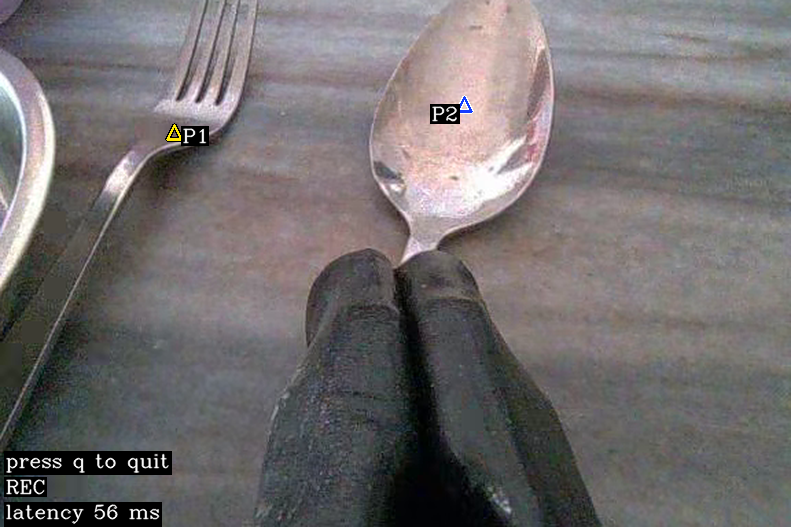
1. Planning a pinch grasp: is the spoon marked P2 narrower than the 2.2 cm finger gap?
no
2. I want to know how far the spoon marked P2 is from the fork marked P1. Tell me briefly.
7.0 cm or so.
